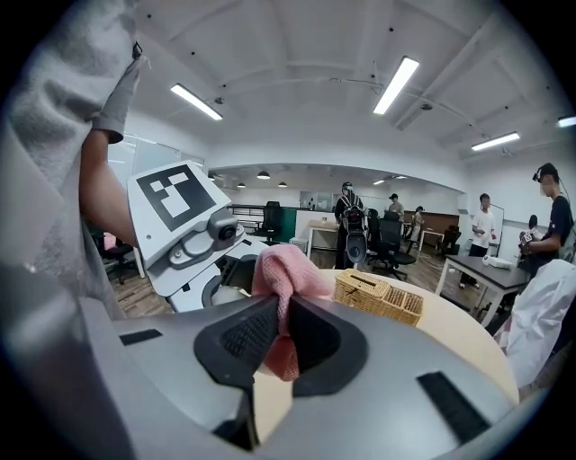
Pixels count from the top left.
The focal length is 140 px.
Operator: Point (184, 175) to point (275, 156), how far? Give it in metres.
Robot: 3.554
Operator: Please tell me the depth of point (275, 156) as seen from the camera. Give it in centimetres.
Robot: 318.6
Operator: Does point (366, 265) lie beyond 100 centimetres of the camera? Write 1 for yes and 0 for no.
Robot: 1
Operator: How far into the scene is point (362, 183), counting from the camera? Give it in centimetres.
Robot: 444.6
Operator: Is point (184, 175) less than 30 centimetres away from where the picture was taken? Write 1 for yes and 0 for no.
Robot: 1
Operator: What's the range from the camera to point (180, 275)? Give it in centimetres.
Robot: 9.3
